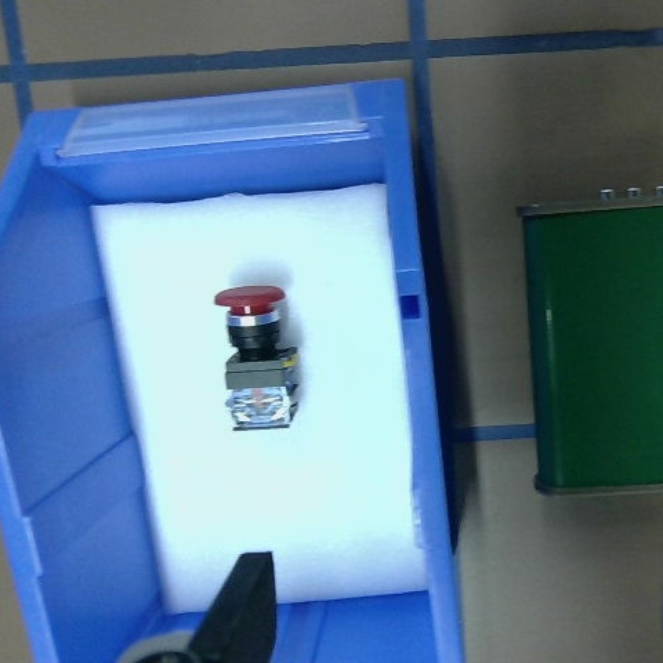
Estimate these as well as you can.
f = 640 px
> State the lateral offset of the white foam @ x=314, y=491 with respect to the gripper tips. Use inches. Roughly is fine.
left 3 in
